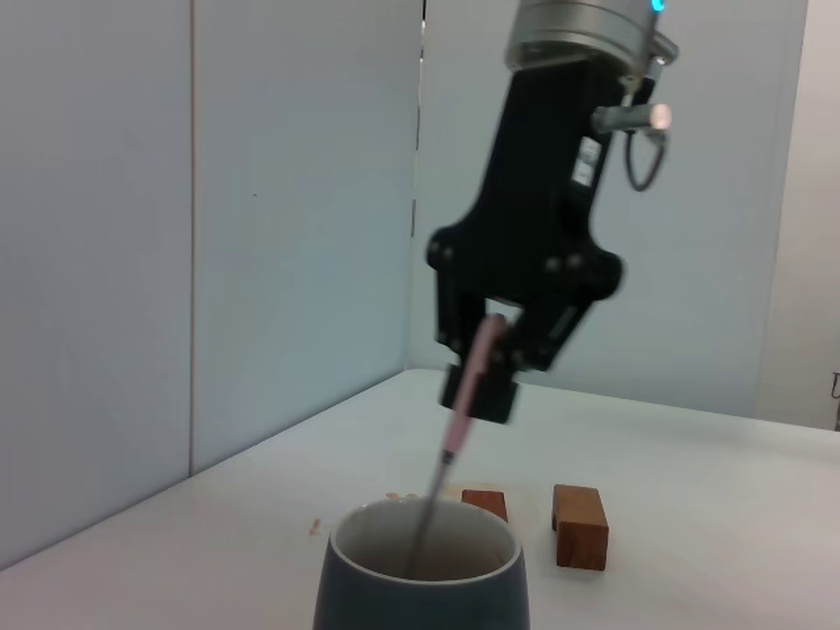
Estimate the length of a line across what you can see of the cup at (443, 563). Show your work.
Physical size ≈ 7.9 cm
Edges: (323, 563), (524, 563)
Size in pixels = 524 - 323 = 201 px
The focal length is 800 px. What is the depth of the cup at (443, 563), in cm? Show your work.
Distance from the camera = focal length · physical size / size in pixels = 800 · 7.9 / 201 = 31.4 cm
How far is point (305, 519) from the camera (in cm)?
55.3
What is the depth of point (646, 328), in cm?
91.4
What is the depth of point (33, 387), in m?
0.473
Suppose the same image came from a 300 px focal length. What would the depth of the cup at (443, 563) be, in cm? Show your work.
Distance from the camera = focal length · physical size / size in pixels = 300 · 7.9 / 201 = 11.8 cm
